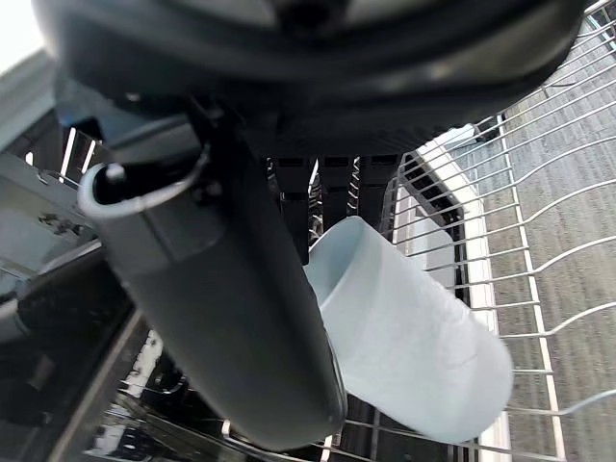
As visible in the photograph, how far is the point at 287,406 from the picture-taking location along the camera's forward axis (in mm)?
69

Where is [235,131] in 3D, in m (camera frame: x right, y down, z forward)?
(-0.013, -0.019, 0.052)

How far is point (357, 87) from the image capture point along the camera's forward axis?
0.153 feet

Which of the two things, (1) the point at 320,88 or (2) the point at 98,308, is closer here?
(1) the point at 320,88

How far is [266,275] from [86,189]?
34 millimetres

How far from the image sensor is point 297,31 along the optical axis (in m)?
0.040

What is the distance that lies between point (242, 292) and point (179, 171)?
24 millimetres

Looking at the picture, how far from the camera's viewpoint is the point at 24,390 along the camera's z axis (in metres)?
0.145

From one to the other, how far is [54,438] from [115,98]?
194 millimetres

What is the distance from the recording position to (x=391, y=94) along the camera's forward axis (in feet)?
0.158

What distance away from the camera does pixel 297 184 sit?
0.122 meters

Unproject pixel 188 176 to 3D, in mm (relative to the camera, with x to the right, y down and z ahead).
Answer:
(-20, -10, 48)

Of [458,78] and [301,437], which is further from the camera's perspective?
[301,437]

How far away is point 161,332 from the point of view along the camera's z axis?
5.8 centimetres

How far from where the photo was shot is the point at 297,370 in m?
0.066

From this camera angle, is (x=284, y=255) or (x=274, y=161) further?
(x=274, y=161)

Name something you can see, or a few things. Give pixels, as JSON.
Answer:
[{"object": "rack wires", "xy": [540, 280]}, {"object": "cup", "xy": [414, 337]}]

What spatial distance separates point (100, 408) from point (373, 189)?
19.7cm
